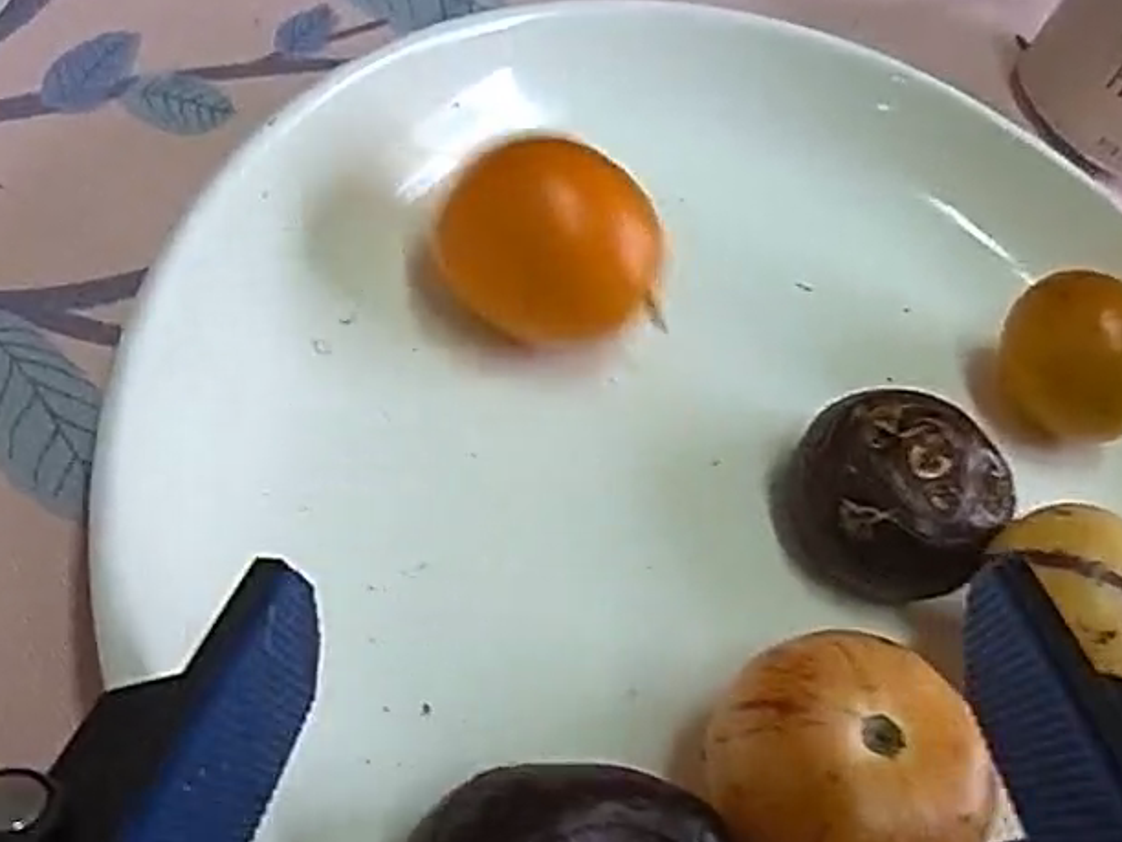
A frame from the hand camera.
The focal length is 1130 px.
Query: Is the width of the blurred orange seen at (550, 239) greater than 2.1 inches? Answer yes or no.
Result: No.
Query: To reach the white plate seen at (327, 483), does the blurred orange seen at (550, 239) need to go left or right, judging by the image?
Result: Left.
Query: Judging by the image, which way, down or up, should the blurred orange seen at (550, 239) go to reach the white plate seen at (327, 483)?
Result: Down.
